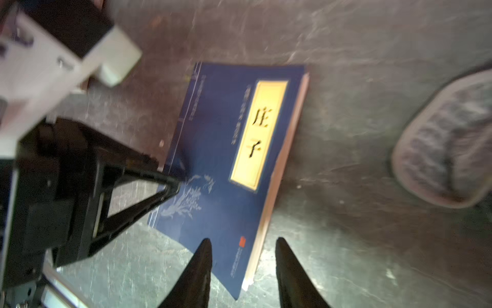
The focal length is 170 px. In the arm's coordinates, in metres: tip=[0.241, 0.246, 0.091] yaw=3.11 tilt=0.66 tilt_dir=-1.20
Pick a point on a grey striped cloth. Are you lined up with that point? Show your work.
Grey striped cloth: pixel (447, 149)
Going straight down, the gripper lands at: (261, 226)
Offset right in the picture ≈ 0.149 m
Offset up in the picture ≈ 0.060 m
Picture right, in the arm's axes = (cos(yaw), sin(yaw)) = (cos(3.11), sin(3.11)) = (-1.000, 0.032)
Picture up, in the arm's axes = (-sin(yaw), cos(yaw)) = (-0.032, -1.000)
Move = offset right × picture right + offset up × picture up = 0.149 × (-1.000, 0.032) + 0.060 × (-0.032, -1.000) = (-0.151, -0.055) m
New position = tip + move = (0.241, 0.246) + (-0.151, -0.055) = (0.090, 0.191) m
Distance to move = √((-0.151)² + (-0.055)²) = 0.161 m
Lined up (within 0.02 m)? 0.161 ≥ 0.02, so no
